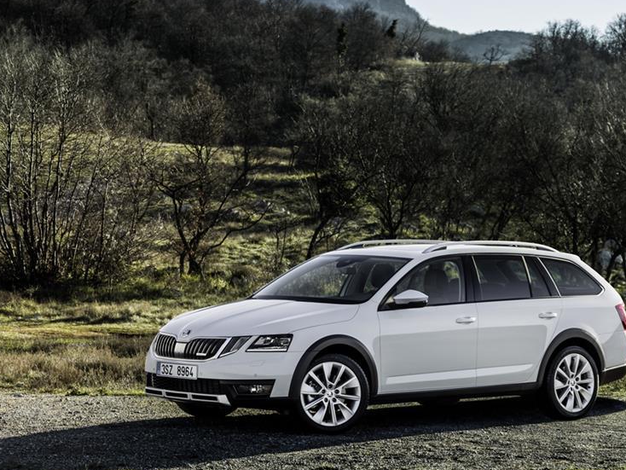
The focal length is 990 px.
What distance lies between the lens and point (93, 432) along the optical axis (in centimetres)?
1023

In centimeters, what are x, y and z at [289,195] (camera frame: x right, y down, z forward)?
(-137, -228, 5741)

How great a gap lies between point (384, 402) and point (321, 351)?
1002mm

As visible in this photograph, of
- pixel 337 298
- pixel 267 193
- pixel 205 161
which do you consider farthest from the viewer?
pixel 267 193

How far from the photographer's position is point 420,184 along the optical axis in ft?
138

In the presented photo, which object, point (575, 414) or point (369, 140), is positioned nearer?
point (575, 414)

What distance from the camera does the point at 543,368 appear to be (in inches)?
437

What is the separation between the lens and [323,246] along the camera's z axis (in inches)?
1760

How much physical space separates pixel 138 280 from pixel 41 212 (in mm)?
4203

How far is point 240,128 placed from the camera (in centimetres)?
5006

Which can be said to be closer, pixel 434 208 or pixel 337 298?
pixel 337 298

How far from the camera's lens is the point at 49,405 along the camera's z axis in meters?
12.4

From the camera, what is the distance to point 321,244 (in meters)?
44.6

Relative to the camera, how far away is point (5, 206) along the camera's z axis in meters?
35.7

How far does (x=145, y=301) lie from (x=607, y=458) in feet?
79.8

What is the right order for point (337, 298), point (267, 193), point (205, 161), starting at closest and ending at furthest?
point (337, 298) < point (205, 161) < point (267, 193)

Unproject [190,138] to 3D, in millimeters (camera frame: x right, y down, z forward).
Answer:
(-4755, -3747, 38115)

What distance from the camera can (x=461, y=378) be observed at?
10.5 meters

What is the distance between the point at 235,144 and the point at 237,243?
1235cm

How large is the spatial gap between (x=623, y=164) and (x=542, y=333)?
25436 millimetres

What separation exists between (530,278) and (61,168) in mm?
26082

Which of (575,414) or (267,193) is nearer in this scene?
(575,414)

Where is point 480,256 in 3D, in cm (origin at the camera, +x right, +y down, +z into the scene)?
(182, 23, 1102)
